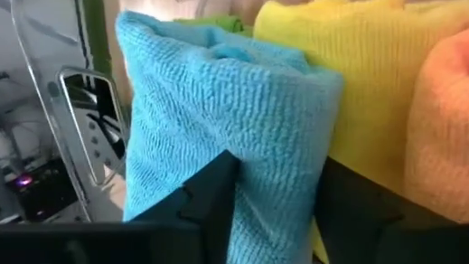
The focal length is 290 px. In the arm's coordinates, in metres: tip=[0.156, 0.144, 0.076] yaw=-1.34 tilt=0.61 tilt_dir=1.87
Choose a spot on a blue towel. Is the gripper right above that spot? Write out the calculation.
Blue towel: at (233, 95)
Spot straight below the gripper: (343, 99)
Error right in the picture ≈ -0.001 m
Error up in the picture ≈ 0.032 m
Picture right, in the arm's axes = (cos(yaw), sin(yaw)) = (cos(-1.34), sin(-1.34)) = (0.229, -0.973)
Picture up, in the arm's axes = (-sin(yaw), cos(yaw)) = (0.973, 0.229)
Move = error right × picture right + error up × picture up = -0.001 × (0.229, -0.973) + 0.032 × (0.973, 0.229) = (0.031, 0.008) m
Target = tip + move = (0.156, 0.144) + (0.031, 0.008) = (0.187, 0.152) m
Distance to move = √(0.031² + 0.008²) = 0.032 m
Lined up (within 0.02 m)? 0.032 ≥ 0.02, so no
